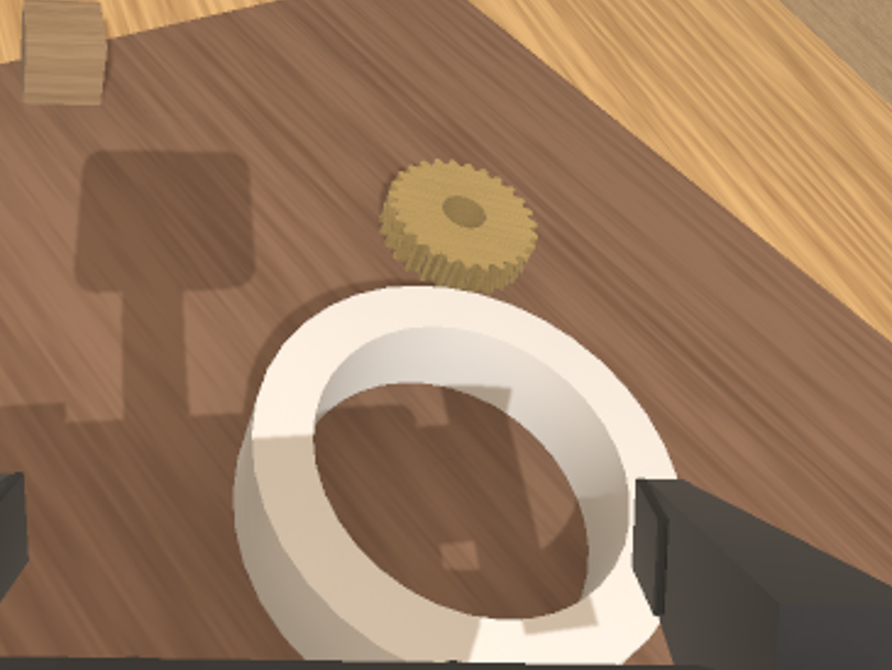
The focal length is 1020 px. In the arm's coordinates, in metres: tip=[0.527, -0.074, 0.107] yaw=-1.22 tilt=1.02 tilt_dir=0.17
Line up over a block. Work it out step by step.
Block: at (62, 52)
Spot straight below the gripper: (260, 667)
Gap right in the picture ≈ -0.080 m
Gap up in the picture ≈ 0.165 m
Picture right, in the arm's axes = (cos(yaw), sin(yaw)) = (cos(-1.22), sin(-1.22)) = (0.344, -0.939)
Picture up, in the arm's axes = (-sin(yaw), cos(yaw)) = (0.939, 0.344)
Move = gap right * picture right + gap up * picture up = -0.080 * (0.344, -0.939) + 0.165 * (0.939, 0.344) = (0.127, 0.132) m
Target = tip + move = (0.527, -0.074) + (0.127, 0.132) = (0.654, 0.058) m
Length of the move = sqrt(0.127^2 + 0.132^2) = 0.183 m
Already lined up (within 0.02 m)? 0.183 >= 0.02, so no
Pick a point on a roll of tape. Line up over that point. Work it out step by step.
Roll of tape: at (489, 368)
Spot straight below the gripper: (260, 667)
Gap right in the picture ≈ 0.051 m
Gap up in the picture ≈ 0.079 m
Picture right, in the arm's axes = (cos(yaw), sin(yaw)) = (cos(-1.22), sin(-1.22)) = (0.344, -0.939)
Picture up, in the arm's axes = (-sin(yaw), cos(yaw)) = (0.939, 0.344)
Move = gap right * picture right + gap up * picture up = 0.051 * (0.344, -0.939) + 0.079 * (0.939, 0.344) = (0.092, -0.021) m
Target = tip + move = (0.527, -0.074) + (0.092, -0.021) = (0.619, -0.095) m
Length of the move = sqrt(0.092^2 + (-0.021)^2) = 0.094 m
Already lined up (within 0.02 m)? 0.094 >= 0.02, so no
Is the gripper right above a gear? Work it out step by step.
Gear: at (448, 245)
Spot straight below the gripper: (260, 667)
Gap right in the picture ≈ 0.042 m
Gap up in the picture ≈ 0.124 m
Picture right, in the arm's axes = (cos(yaw), sin(yaw)) = (cos(-1.22), sin(-1.22)) = (0.344, -0.939)
Picture up, in the arm's axes = (-sin(yaw), cos(yaw)) = (0.939, 0.344)
Move = gap right * picture right + gap up * picture up = 0.042 * (0.344, -0.939) + 0.124 * (0.939, 0.344) = (0.131, 0.003) m
Target = tip + move = (0.527, -0.074) + (0.131, 0.003) = (0.658, -0.071) m
Length of the move = sqrt(0.131^2 + 0.003^2) = 0.131 m
Lined up (within 0.02 m)? 0.131 >= 0.02, so no
